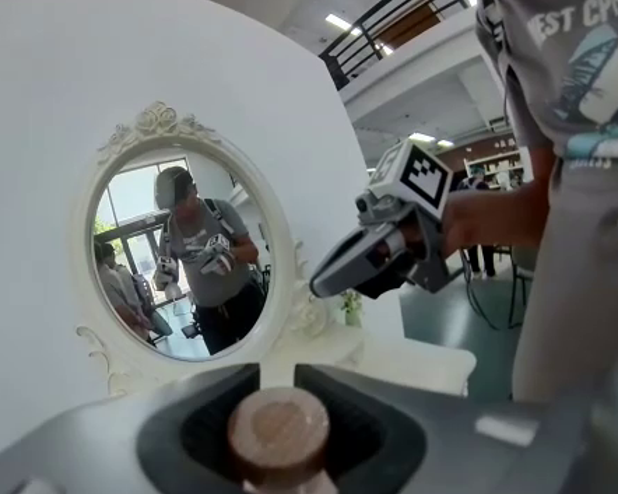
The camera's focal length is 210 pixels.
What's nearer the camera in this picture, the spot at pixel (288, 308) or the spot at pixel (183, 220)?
spot at pixel (183, 220)
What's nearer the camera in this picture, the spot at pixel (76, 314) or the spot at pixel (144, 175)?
spot at pixel (76, 314)
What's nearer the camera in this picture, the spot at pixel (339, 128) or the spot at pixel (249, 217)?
spot at pixel (249, 217)
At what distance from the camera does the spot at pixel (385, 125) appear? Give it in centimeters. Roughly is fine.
404
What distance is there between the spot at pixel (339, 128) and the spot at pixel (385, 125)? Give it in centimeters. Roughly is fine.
391
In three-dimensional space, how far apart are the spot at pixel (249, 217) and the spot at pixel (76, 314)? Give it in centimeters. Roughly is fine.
50
